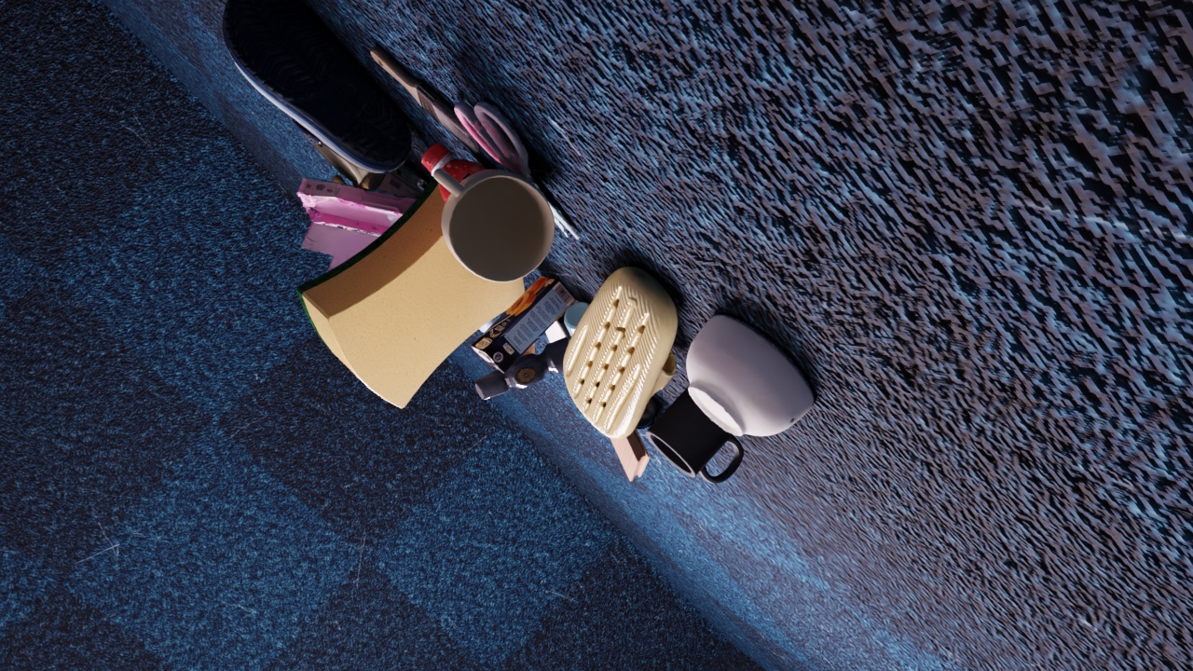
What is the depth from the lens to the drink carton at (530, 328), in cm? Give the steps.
Opposite edges: (483, 360), (563, 283)
True size across the line of sight ≈ 13.7 cm
Size in the image = sqrt((563 - 483)^2 + (360 - 283)^2) = 111 px
Focal length ≈ 860 px
Distance = focal length * true size / size in the image = 860 * 13.7 / 111 = 106.1 cm
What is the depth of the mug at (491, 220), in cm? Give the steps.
Opposite edges: (440, 226), (554, 226)
True size across the line of sight ≈ 10.5 cm
Size in the image = 554 - 440 = 114 px
Distance = focal length * true size / size in the image = 860 * 10.5 / 114 = 79.2 cm
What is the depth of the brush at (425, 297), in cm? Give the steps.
Opposite edges: (312, 323), (443, 202)
True size across the line of sight ≈ 22.0 cm
Size in the image = sqrt((443 - 312)^2 + (323 - 202)^2) = 178 px
Distance = focal length * true size / size in the image = 860 * 22.0 / 178 = 106.3 cm
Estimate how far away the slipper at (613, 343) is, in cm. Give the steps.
Opposite edges: (667, 292), (581, 413)
True size across the line of sight ≈ 15.3 cm
Size in the image = sqrt((667 - 581)^2 + (413 - 292)^2) = 148 px
Distance = focal length * true size / size in the image = 860 * 15.3 / 148 = 88.9 cm
